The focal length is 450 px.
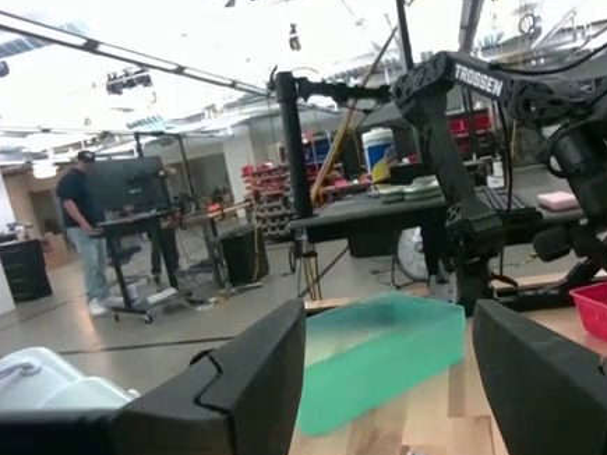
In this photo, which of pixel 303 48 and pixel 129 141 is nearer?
pixel 303 48

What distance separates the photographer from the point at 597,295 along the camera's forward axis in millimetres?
584

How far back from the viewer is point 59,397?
0.345 m

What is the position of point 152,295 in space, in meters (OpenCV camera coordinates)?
(-1.256, 0.573, 3.928)

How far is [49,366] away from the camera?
37.1 cm

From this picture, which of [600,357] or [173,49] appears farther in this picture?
[173,49]

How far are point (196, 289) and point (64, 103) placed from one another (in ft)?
8.432

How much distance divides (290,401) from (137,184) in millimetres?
4044

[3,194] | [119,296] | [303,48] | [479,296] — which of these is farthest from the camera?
[3,194]

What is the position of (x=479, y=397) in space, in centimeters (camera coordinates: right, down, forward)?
(19.8, 19.1, 48.5)

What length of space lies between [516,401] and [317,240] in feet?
3.732

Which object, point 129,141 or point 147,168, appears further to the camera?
point 129,141

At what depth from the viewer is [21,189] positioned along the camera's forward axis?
5129 mm

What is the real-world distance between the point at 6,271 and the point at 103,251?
5.763 ft

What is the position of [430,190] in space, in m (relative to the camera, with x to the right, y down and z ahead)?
(0.338, -0.098, 1.177)

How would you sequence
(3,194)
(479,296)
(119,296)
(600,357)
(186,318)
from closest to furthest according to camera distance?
1. (600,357)
2. (479,296)
3. (186,318)
4. (119,296)
5. (3,194)

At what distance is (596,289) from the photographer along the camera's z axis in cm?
58.4

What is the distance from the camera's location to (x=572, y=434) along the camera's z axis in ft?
0.204

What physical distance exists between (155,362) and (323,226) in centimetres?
204.6

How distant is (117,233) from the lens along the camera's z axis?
3771 millimetres

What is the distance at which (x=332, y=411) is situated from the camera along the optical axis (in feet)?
1.615

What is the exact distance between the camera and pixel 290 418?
0.088 meters

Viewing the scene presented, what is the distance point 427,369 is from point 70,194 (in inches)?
144.20
